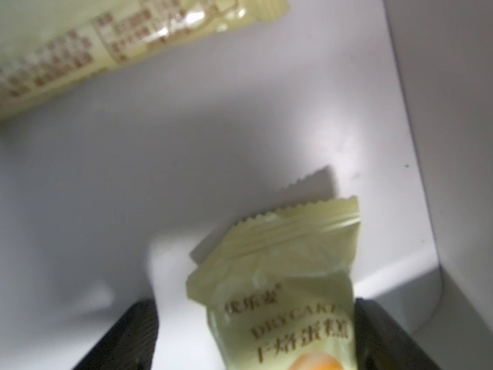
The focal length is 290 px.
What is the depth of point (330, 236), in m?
0.080
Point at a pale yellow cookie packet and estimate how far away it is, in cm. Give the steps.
Position in the image: (290, 309)
Edges: (204, 307), (354, 303)
Size in the image = √((354 − 204)² + (307 − 303)²) = 150 px
Physical size ≈ 4.1 cm
Distance = focal length × physical size / size in the image = 290 × 4.1 / 150 = 7.9 cm
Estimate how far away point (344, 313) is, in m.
0.079
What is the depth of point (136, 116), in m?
0.072
